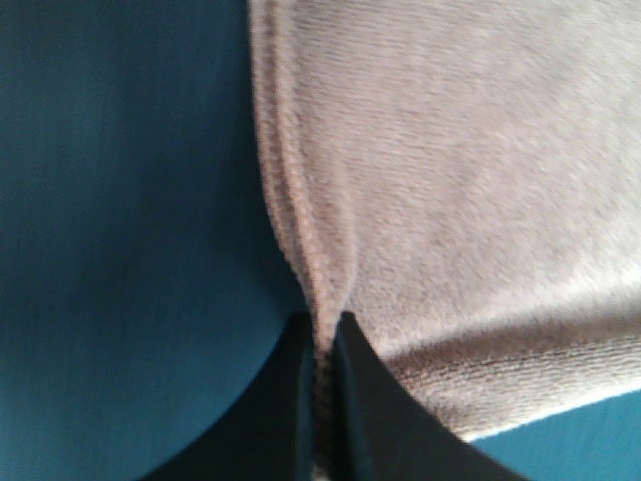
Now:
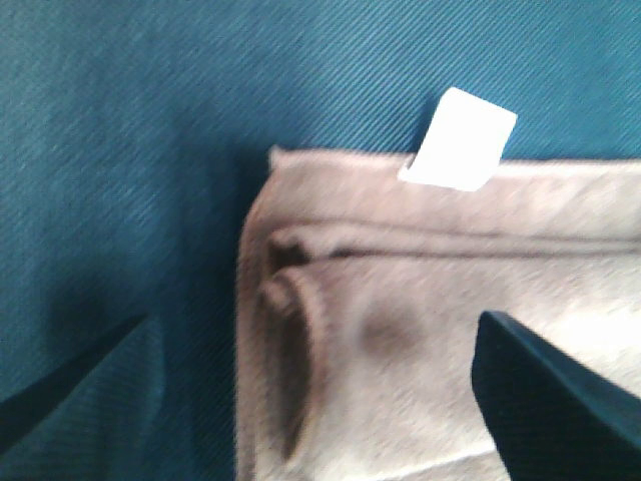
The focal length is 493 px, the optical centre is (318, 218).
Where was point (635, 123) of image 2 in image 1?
out of view
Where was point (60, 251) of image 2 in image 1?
out of view
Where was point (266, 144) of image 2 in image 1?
out of view
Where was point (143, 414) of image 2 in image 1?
on the gripper
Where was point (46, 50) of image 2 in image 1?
out of view
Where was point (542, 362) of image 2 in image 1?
on the gripper
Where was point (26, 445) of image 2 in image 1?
on the gripper
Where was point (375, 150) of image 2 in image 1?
out of view
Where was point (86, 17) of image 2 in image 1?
out of view
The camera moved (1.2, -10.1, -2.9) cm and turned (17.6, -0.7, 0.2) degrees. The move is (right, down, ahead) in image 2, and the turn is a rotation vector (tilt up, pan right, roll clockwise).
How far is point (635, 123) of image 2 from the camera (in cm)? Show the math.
In image 1: out of view, so can't triangulate
Estimated depth ≈ 19.0 cm
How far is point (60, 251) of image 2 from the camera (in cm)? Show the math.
In image 1: out of view, so can't triangulate
Estimated depth ≈ 13.2 cm
